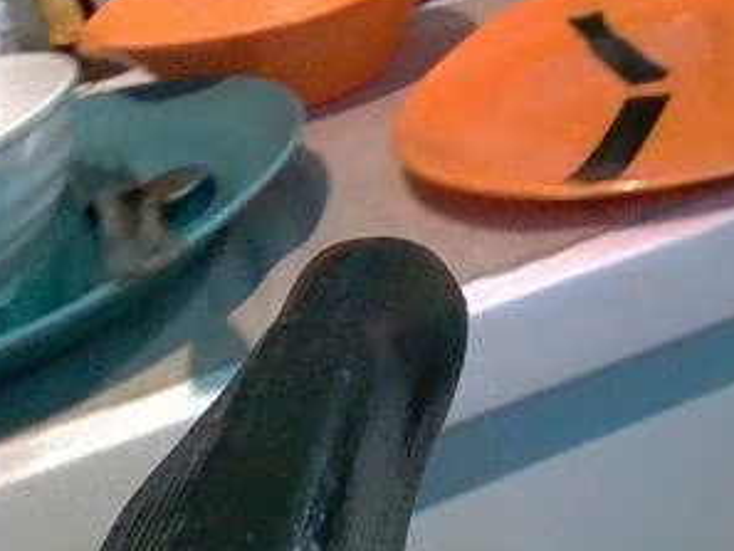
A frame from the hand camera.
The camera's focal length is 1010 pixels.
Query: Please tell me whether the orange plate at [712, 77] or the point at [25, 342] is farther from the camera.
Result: the orange plate at [712, 77]
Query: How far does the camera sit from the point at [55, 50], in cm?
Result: 64.4 cm
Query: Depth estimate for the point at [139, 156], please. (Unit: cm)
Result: 43.7 cm
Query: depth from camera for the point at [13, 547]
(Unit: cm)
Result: 28.8 cm
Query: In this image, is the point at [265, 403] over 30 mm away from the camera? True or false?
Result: true
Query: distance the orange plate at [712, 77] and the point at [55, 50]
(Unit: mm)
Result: 426 mm
